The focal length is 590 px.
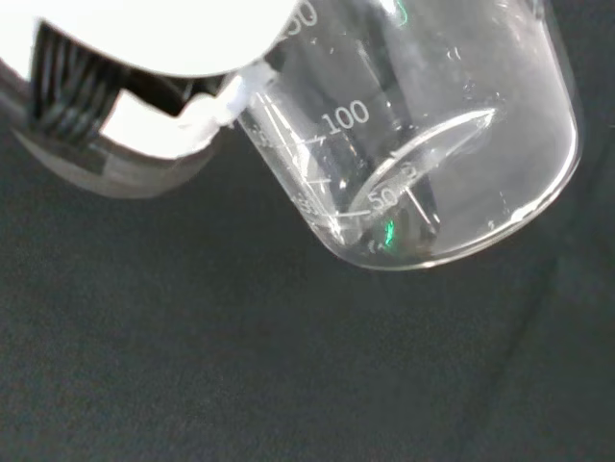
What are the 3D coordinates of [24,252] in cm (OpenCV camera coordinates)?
(-10.7, 0.8, 22.3)

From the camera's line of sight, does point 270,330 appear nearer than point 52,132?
No

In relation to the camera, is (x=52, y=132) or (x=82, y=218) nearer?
(x=52, y=132)

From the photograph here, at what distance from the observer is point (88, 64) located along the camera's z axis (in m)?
0.11

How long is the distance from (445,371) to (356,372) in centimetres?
4.5

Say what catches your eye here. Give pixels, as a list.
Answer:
- tilted beaker [432, 145]

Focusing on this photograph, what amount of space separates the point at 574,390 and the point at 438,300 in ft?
0.30

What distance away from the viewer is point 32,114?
115 mm

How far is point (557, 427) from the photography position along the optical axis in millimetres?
299

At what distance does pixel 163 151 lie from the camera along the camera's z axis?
12.3 cm

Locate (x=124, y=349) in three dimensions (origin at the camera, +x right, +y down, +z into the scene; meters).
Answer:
(-0.074, 0.047, 0.234)

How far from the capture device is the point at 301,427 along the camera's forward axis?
0.26 metres

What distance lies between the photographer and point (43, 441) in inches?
8.82

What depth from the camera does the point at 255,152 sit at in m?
0.25

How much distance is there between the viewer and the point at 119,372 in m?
0.23

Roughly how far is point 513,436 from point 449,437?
0.118 ft

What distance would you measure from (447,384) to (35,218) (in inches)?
7.62
